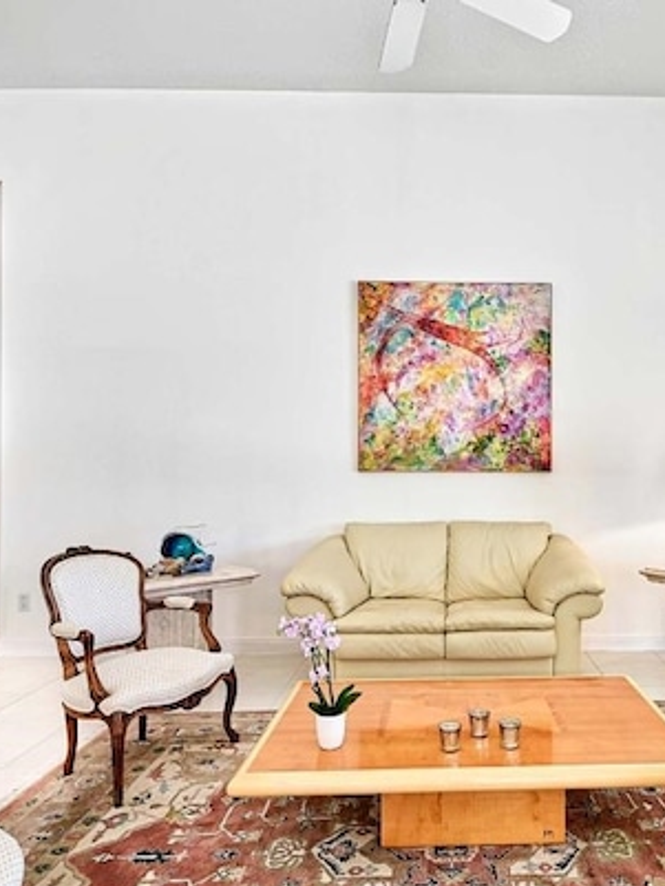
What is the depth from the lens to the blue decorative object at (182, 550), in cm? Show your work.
Edges: (159, 556), (214, 556)
Actual size across the line of sight ~ 31.4 cm
Size in the image = 214 - 159 = 55 px
Focal length ~ 710 px
Depth = focal length * actual size / size in the image = 710 * 31.4 / 55 = 405.3 cm
